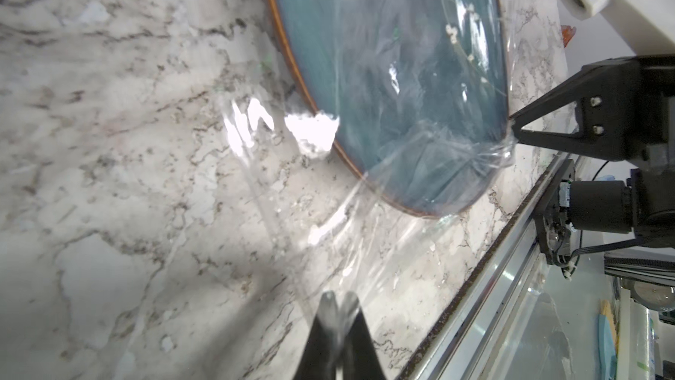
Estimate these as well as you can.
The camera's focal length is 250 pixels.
how should the end effector move to reach the plastic wrap at (395,46), relative to itself
Right by 0.031 m, up by 0.077 m, forward by 0.078 m.
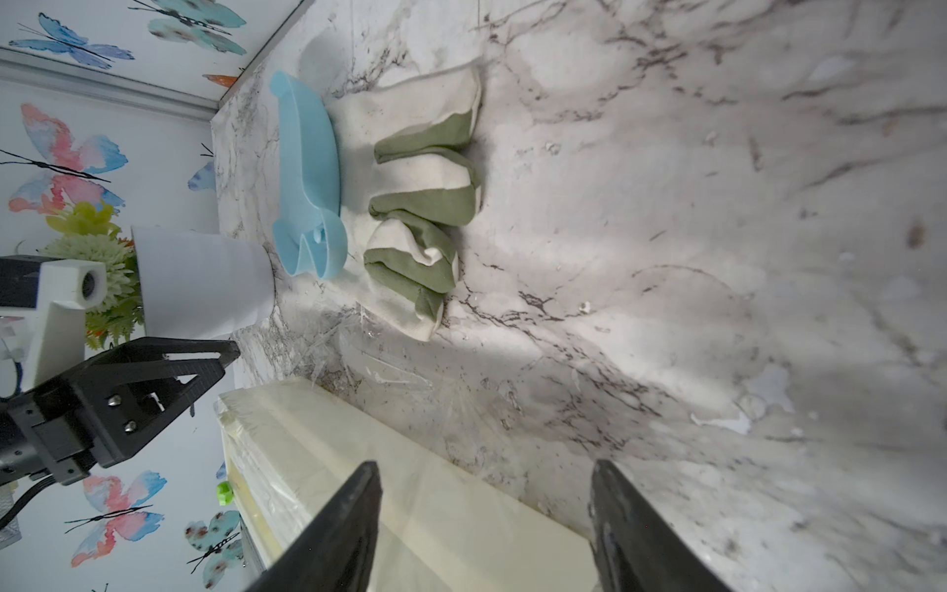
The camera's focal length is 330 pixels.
how should the end effector move to reach the blue scoop at (310,179), relative to itself
Left by 0.111 m, up by 0.053 m, forward by 0.166 m.
